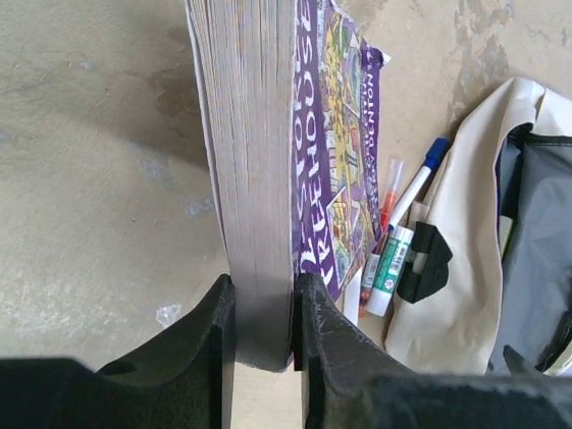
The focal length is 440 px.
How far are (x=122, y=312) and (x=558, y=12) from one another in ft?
1.90

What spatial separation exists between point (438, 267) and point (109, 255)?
0.881 ft

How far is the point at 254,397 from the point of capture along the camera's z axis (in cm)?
4.3

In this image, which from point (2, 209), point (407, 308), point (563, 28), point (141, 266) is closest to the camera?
point (2, 209)

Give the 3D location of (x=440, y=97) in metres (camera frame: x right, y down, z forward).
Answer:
(0.143, -0.108, 0.397)

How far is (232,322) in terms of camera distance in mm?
98

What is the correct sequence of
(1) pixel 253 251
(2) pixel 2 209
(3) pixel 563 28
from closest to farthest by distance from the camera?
(1) pixel 253 251
(2) pixel 2 209
(3) pixel 563 28

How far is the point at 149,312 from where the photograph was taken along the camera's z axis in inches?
10.28

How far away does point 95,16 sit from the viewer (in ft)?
0.67

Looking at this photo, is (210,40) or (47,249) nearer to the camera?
(210,40)

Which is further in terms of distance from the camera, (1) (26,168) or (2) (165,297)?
(2) (165,297)

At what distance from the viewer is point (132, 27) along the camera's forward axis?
21.6 centimetres

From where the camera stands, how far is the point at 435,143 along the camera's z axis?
0.40m

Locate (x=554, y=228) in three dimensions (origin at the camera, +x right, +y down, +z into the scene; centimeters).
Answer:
(29.9, 1.6, 47.7)

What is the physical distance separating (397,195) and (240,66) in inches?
12.23

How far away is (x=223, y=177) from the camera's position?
10.7 cm

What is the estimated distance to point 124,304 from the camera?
0.25 m

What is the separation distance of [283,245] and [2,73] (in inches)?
6.16

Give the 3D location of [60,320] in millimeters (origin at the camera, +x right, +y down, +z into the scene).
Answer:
(-117, 55, 229)

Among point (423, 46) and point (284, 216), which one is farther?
point (423, 46)

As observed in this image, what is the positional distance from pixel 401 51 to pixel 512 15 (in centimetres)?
19.0

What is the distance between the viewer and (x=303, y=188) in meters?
0.15

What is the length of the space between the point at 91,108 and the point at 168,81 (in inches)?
1.68
